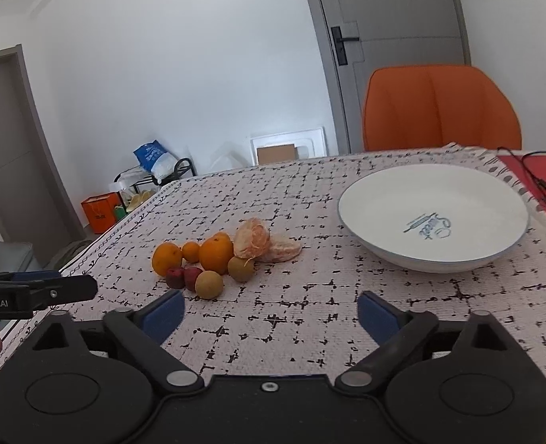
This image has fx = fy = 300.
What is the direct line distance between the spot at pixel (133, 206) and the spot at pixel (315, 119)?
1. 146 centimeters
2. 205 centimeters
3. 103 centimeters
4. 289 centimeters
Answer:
1. 146 centimeters
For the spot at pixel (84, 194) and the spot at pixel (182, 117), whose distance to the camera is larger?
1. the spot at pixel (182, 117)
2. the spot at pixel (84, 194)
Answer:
2. the spot at pixel (84, 194)
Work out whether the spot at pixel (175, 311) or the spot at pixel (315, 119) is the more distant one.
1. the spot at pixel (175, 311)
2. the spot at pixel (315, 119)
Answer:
2. the spot at pixel (315, 119)
